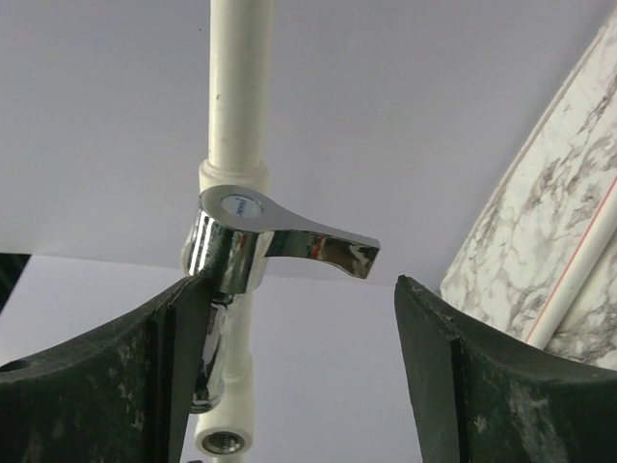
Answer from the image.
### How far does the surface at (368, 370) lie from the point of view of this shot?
85.6 cm

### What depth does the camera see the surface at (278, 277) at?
97.5 cm

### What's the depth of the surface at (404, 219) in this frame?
80.4 cm

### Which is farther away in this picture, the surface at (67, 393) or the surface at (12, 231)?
the surface at (12, 231)

